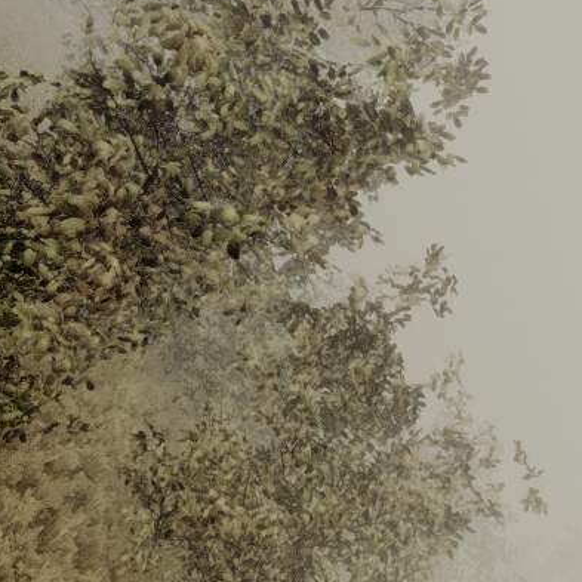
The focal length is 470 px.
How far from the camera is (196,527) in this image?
18.2ft

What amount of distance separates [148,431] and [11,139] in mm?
7186

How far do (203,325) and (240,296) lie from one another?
524 cm

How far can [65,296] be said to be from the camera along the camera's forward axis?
424 cm

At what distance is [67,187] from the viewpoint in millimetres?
4192

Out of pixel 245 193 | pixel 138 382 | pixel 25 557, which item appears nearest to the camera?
pixel 245 193

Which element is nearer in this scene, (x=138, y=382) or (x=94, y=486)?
(x=94, y=486)

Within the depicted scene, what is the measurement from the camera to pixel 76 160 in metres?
4.25

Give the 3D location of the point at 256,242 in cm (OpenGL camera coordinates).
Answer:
(-40, 59, -558)

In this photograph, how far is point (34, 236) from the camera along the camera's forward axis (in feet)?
13.3

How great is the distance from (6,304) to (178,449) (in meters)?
6.76

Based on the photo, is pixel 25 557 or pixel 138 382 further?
pixel 138 382

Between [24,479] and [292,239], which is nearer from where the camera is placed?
[292,239]

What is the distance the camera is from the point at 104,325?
9514mm

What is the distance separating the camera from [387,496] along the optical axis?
19.4ft

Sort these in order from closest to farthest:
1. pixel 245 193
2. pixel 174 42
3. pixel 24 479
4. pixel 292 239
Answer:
pixel 292 239 → pixel 174 42 → pixel 245 193 → pixel 24 479

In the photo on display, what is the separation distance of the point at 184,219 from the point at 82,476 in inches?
247

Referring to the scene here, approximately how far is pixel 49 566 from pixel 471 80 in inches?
309

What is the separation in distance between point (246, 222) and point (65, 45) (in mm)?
15839

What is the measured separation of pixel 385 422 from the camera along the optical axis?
7.25m

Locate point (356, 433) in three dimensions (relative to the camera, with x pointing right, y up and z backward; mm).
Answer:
(1033, -2221, -7541)

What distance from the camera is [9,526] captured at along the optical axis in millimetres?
5980

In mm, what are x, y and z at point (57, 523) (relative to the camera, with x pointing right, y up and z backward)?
(-3155, -3120, -6605)
